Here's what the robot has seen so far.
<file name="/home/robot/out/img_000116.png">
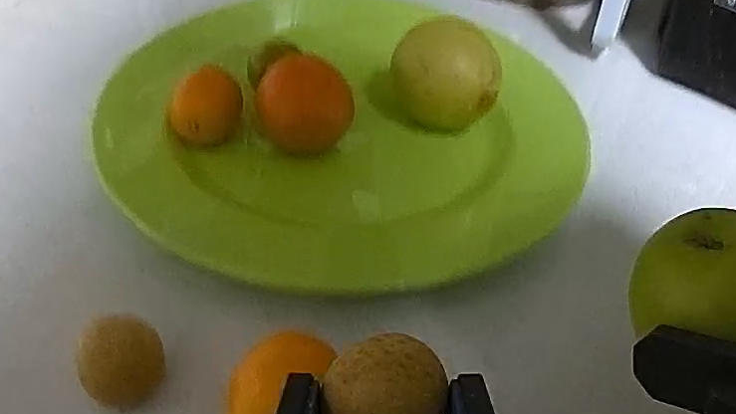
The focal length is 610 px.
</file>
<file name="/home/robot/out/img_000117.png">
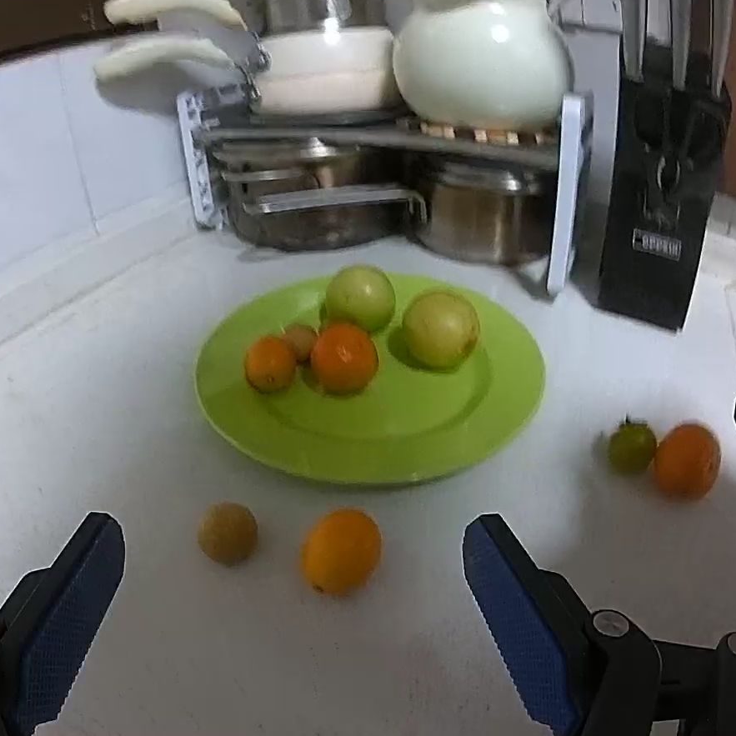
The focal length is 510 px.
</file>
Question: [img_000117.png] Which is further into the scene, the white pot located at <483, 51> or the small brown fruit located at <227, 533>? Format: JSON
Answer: {"answer": "white pot"}

